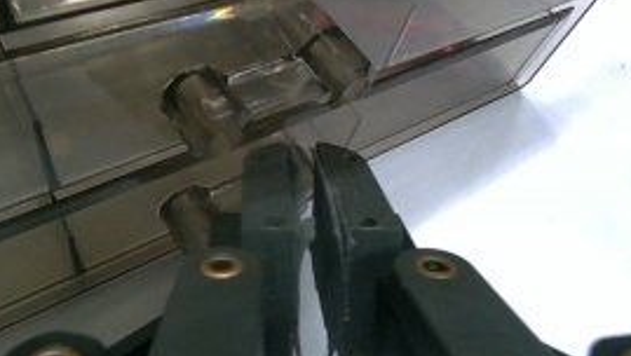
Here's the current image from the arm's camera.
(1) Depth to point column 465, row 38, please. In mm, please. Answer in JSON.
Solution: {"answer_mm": 127}
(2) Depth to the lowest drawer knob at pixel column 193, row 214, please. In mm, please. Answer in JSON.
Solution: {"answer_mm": 88}
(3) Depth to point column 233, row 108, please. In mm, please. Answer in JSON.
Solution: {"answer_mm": 75}
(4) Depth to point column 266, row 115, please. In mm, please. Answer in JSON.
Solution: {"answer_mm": 84}
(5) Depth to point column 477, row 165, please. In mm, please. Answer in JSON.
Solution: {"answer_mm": 159}
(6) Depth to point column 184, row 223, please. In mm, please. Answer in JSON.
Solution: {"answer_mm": 88}
